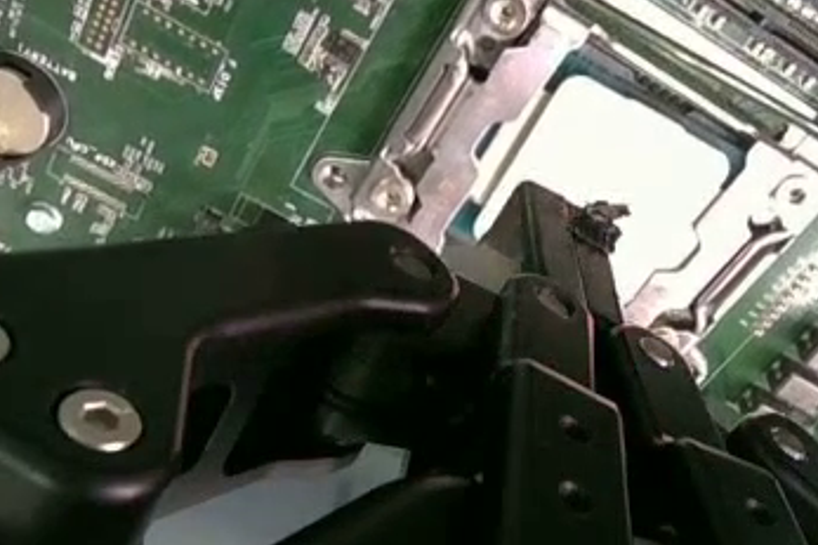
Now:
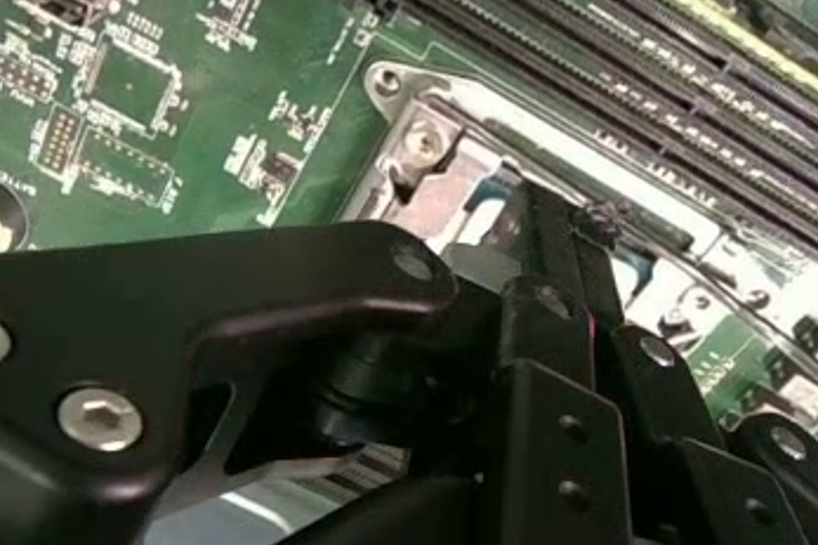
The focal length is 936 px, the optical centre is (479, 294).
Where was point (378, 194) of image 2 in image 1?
[452, 71]
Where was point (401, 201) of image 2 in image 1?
[477, 80]
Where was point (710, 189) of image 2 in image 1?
[811, 67]
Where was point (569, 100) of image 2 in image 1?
out of view
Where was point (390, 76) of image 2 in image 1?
out of view
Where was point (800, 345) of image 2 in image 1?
out of view
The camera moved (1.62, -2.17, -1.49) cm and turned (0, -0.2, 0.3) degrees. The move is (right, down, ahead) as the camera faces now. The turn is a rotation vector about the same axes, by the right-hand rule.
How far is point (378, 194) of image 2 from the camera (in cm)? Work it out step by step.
In image 1: (452, 71)
Lens distortion: small
With the camera's turn undone = (452, 71) rotated by (0, 0.2, -0.3) degrees = (454, 71)
Disparity in y = 71 - 194 = -123 px
Pixels from centre = 71 - 294 = -223 px
Depth = (focal length · move down - pixels from centre · move ahead) / disparity = (936 · (-2.17) - (-223) · (-1.49)) / (-123) = (-2031.12 - 332.27) / (-123) = -2363.39 / (-123) = 19.2 cm
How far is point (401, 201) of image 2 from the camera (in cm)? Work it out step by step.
In image 1: (477, 80)
Lens distortion: small
With the camera's turn undone = (477, 80) rotated by (0, 0.2, -0.3) degrees = (479, 80)
Disparity in y = 80 - 201 = -121 px
Pixels from centre = 80 - 294 = -214 px
Depth = (focal length · move down - pixels from centre · move ahead) / disparity = (936 · (-2.17) - (-214) · (-1.49)) / (-121) = (-2031.12 - 318.86) / (-121) = -2349.98 / (-121) = 19.4 cm
